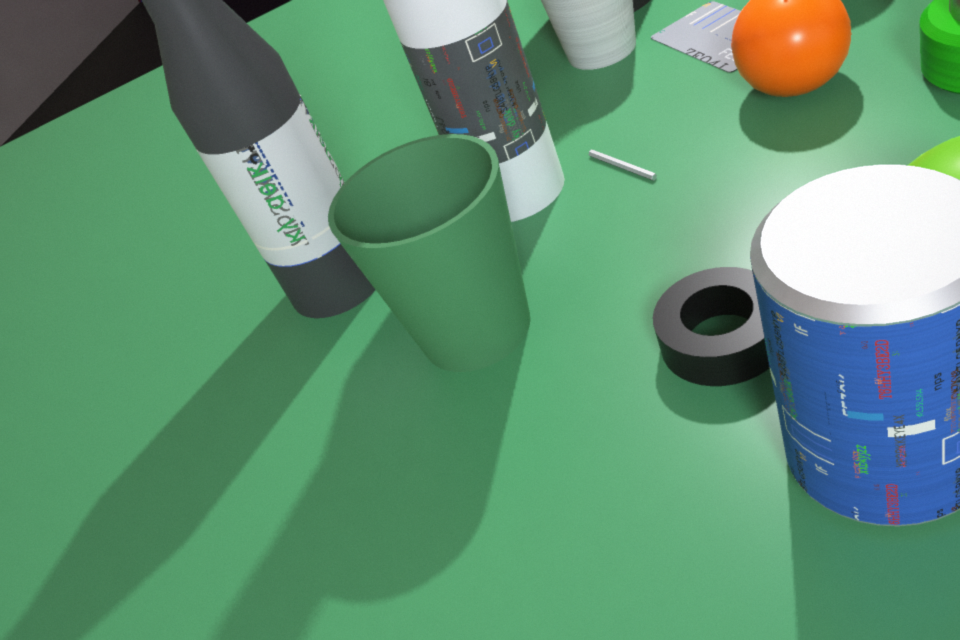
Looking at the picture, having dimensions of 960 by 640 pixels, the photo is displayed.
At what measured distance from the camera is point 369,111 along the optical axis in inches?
28.00

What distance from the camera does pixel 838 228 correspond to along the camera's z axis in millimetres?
299

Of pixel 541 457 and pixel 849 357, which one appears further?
pixel 541 457

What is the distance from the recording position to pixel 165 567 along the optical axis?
44.2 centimetres

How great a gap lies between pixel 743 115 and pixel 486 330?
219mm

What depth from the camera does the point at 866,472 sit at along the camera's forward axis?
320 millimetres

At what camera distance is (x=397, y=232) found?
0.479 metres

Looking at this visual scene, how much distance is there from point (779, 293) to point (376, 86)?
509 millimetres

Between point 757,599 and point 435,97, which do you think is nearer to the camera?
point 757,599

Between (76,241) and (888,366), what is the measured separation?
1.994 feet

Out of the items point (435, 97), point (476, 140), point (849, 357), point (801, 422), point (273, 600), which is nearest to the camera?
point (849, 357)

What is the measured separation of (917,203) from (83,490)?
42.1cm

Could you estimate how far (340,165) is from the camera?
2.183ft

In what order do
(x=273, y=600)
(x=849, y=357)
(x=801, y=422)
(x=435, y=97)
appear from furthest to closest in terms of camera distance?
(x=435, y=97) > (x=273, y=600) > (x=801, y=422) > (x=849, y=357)

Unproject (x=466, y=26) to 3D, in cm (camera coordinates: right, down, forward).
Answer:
(-0.7, -14.6, 47.3)

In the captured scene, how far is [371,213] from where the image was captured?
46.6 cm

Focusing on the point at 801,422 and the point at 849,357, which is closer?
the point at 849,357

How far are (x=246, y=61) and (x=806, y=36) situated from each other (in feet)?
0.958

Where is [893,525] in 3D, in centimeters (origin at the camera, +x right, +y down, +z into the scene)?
(14.6, 7.3, 33.6)

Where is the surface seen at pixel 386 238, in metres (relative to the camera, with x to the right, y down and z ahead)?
(-0.047, -0.041, 0.474)

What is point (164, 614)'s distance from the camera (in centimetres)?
42.1

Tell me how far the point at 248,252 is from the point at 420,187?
0.192 m

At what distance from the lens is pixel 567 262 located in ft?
1.666
